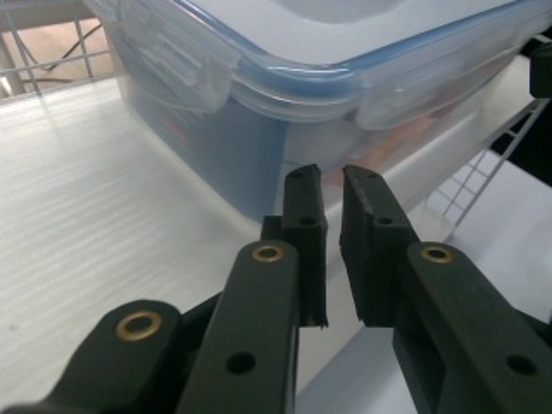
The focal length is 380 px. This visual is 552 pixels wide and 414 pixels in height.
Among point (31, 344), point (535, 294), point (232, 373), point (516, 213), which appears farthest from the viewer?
point (516, 213)

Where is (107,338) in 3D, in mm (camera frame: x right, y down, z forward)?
(-26, 21, 60)

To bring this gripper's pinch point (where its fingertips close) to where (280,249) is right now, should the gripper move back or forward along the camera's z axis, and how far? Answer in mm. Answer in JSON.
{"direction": "back", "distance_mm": 30}

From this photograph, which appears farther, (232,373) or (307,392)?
(307,392)

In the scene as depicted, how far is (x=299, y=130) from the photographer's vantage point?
133 millimetres

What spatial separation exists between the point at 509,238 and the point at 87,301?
43.9 centimetres

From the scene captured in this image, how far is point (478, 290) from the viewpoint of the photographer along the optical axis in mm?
64

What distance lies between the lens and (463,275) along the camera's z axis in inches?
2.71

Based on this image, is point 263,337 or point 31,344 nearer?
point 263,337

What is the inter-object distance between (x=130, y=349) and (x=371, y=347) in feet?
0.985

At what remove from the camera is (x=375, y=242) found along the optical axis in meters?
0.083

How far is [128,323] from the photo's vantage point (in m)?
0.064

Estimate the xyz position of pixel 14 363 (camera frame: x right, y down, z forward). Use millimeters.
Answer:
(-172, 103, 261)

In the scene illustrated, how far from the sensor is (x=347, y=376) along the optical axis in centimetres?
30.3

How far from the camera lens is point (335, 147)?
0.157 meters

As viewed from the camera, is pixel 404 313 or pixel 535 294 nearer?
pixel 404 313

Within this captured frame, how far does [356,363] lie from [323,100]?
257mm

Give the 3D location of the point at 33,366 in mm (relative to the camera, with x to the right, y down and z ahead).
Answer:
(-160, 106, 260)

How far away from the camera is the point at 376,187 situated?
0.103 metres

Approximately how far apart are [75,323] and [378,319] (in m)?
0.257

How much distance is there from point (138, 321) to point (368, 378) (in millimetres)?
285

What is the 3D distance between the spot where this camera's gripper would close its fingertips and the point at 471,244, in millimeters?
366

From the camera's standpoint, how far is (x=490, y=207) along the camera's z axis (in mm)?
455

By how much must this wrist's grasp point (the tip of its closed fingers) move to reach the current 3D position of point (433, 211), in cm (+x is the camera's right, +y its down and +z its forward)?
(16.3, 0.3, 30.7)

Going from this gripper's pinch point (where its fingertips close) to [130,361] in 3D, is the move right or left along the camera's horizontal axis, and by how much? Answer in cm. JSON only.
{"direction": "left", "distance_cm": 4.0}

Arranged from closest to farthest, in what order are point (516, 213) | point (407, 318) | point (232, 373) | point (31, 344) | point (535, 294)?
point (232, 373) → point (407, 318) → point (31, 344) → point (535, 294) → point (516, 213)
